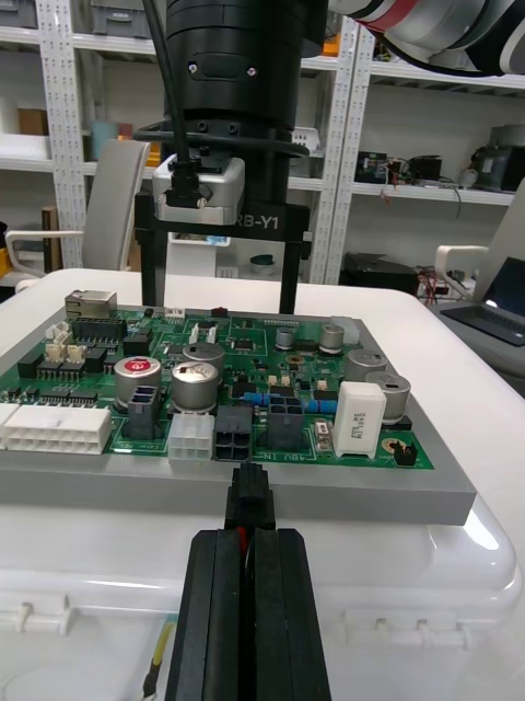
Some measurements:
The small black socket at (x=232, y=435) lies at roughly 5.7 in from the camera.
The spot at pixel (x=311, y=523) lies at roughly 5.9 in from the camera.
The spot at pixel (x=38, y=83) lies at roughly 88.3 in from the camera.
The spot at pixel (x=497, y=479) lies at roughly 14.6 in from the camera.
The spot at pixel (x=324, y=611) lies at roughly 6.2 in from the camera.
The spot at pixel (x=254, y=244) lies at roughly 108.6 in from the camera.
